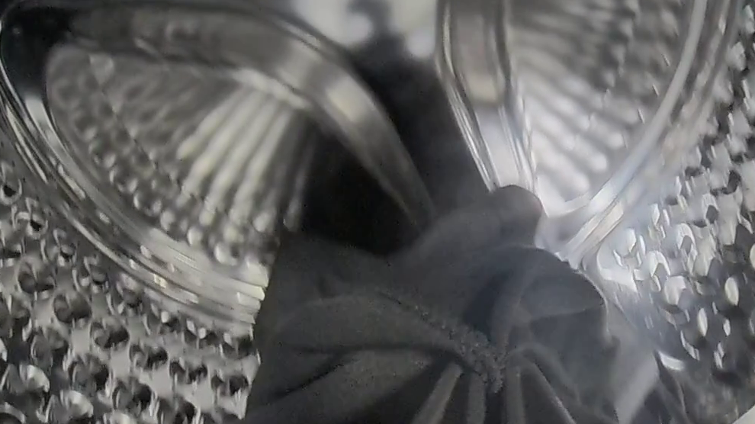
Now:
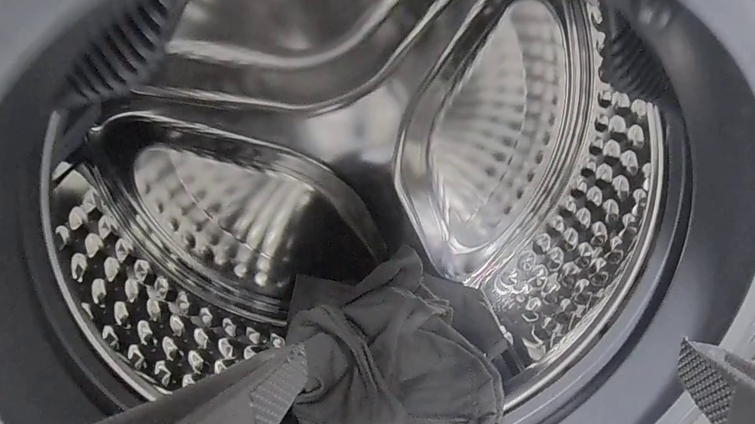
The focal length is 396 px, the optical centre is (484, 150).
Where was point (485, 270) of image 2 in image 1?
[594, 234]
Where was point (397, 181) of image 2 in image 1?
[448, 75]
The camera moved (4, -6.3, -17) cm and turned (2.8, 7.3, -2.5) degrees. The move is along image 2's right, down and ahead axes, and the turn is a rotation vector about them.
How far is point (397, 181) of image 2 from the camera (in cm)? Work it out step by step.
Match in image 1: (448, 75)
Lens distortion: small
Corrected for the turn = (448, 75) rotated by (-2.8, -7.3, 2.5) degrees = (400, 91)
Shift in y = 91 − 181 = -90 px
Pixels from centre = 91 − 150 = -59 px
Depth = (focal length × move down − pixels from centre × move ahead) / shift = (396 × (-6.3) − (-59) × (-17)) / (-90) = (-2494.8 − 1003) / (-90) = -3497.8 / (-90) = 38.9 cm
